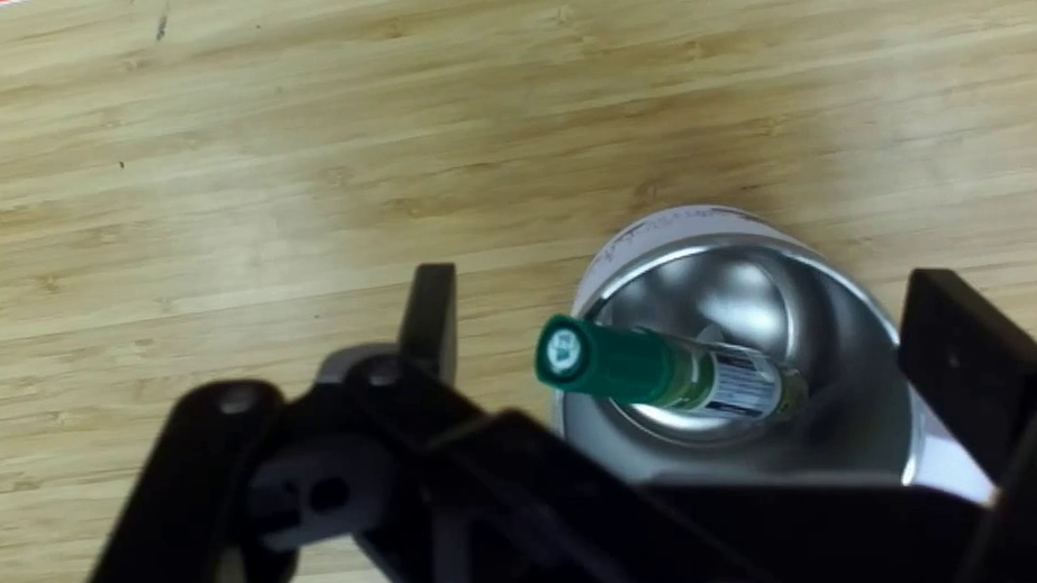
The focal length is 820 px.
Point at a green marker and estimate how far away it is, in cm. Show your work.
Location: (662, 371)
Opposite edges: (666, 408), (677, 338)
Apparent size = √((677 - 666)² + (408 - 338)²) = 71 px
Physical size ≈ 1.8 cm
Depth = focal length × physical size / apparent size = 820 × 1.8 / 71 = 20.8 cm
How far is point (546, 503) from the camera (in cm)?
8.4
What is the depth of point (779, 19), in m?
0.27
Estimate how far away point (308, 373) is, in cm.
30.2
